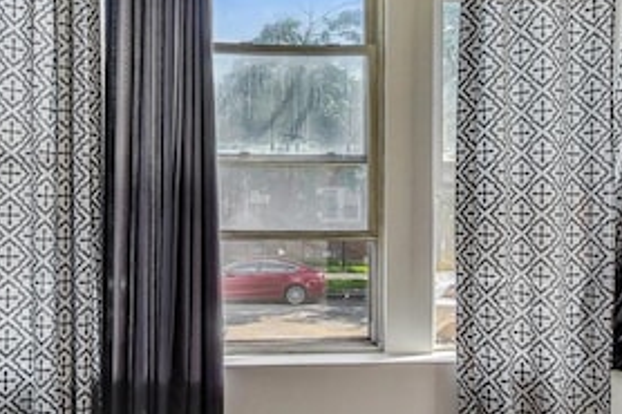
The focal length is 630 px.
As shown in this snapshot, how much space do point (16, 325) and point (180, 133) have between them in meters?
0.88

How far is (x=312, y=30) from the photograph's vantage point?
101 inches

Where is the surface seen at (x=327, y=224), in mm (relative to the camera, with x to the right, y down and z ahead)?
(62, 71, 2569)

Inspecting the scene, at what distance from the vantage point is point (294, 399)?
2.41 m

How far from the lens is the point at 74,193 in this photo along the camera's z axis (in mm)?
2152

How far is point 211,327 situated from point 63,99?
0.95 m

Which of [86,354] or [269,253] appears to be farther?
[269,253]

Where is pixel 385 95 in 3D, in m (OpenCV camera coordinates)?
(0.29, -0.44, 2.49)

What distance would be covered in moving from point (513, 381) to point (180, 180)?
140 centimetres

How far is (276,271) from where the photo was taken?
8.41ft

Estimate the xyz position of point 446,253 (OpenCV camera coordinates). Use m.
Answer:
(0.54, 0.19, 2.56)

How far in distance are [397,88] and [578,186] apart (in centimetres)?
76

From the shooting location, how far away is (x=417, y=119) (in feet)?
8.20

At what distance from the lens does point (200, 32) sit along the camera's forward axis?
2214mm

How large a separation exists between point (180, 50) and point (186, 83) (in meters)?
0.12

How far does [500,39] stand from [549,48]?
18 cm

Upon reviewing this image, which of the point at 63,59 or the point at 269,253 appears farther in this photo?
the point at 269,253

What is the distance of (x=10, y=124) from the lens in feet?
7.10

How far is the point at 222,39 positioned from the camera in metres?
2.51

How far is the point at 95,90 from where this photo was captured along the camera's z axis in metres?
2.17
